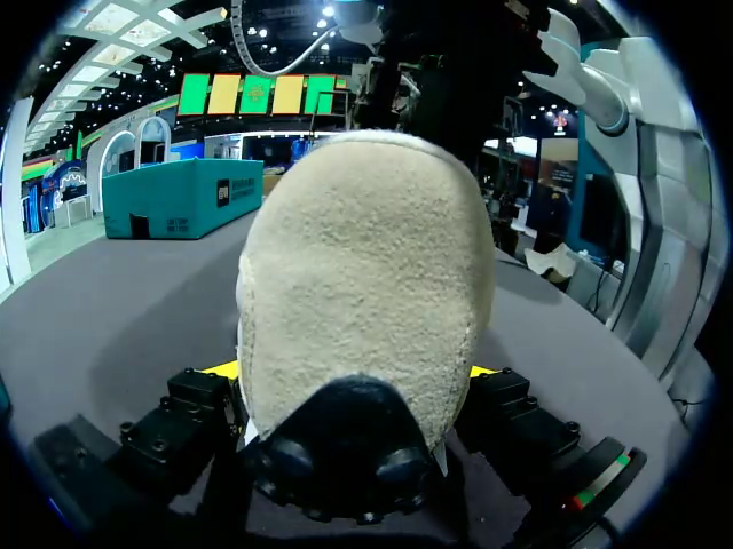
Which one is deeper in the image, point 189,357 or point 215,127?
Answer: point 215,127
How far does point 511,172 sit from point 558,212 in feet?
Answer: 6.0 ft
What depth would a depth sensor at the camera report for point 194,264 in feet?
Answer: 0.8 ft
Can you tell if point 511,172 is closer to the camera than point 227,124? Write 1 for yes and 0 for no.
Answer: 1
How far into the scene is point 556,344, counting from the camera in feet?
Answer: 0.6 ft
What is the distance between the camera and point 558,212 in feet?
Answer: 9.7 ft
